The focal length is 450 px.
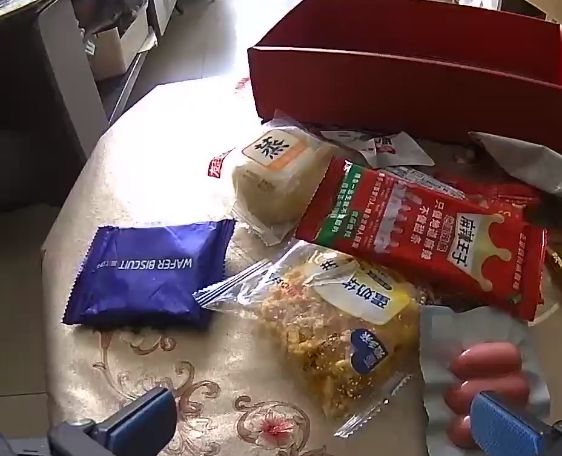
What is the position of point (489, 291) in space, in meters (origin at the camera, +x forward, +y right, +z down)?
(0.214, 0.108, 0.031)

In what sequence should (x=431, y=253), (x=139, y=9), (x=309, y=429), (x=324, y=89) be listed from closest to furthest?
1. (x=309, y=429)
2. (x=431, y=253)
3. (x=324, y=89)
4. (x=139, y=9)

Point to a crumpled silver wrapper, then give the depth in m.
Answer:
[556, 172], 0.257 m

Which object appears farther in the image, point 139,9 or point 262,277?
point 139,9

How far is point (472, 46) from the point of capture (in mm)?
429

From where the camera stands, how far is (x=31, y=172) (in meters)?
0.556

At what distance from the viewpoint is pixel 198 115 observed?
0.404 m

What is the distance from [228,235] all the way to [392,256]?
0.104 metres

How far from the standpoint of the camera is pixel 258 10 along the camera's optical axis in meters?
1.461

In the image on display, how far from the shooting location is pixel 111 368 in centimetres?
23.6

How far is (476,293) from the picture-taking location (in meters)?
0.216

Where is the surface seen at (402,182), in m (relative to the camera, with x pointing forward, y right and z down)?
(0.254, 0.069, -0.027)

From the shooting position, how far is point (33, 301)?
2.003 ft

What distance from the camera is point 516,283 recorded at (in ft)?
0.706

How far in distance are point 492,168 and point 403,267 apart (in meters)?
0.152

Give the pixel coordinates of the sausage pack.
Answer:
(487, 383)

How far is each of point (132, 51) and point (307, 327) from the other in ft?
2.851

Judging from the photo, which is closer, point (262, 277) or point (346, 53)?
point (262, 277)

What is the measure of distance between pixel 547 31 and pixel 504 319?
1.159ft
